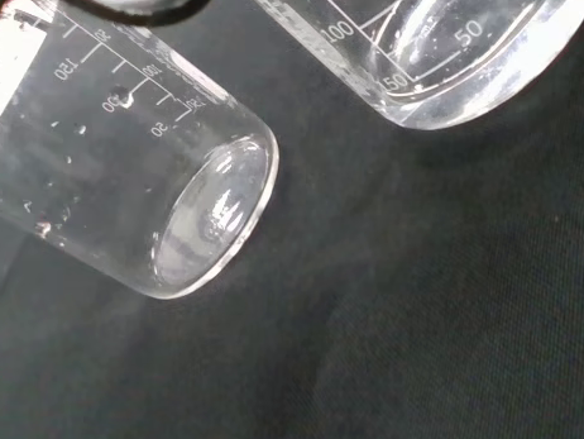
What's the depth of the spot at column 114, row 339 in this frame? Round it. Roughly 0.24 m.
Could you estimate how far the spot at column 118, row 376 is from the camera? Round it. Roughly 0.22 m.
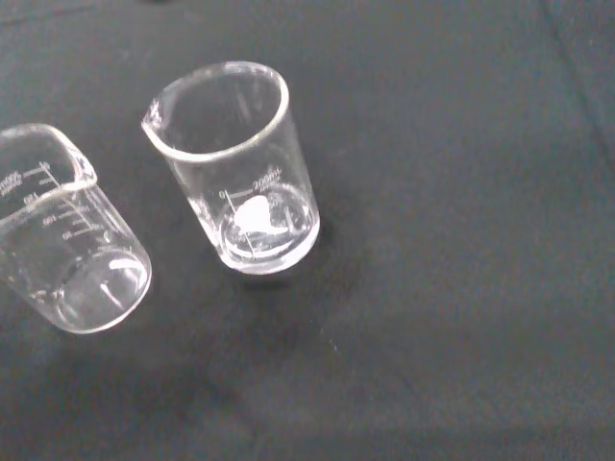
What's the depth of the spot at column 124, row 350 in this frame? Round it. Roughly 0.31 m.
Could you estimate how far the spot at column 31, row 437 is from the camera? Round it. Roughly 0.29 m.
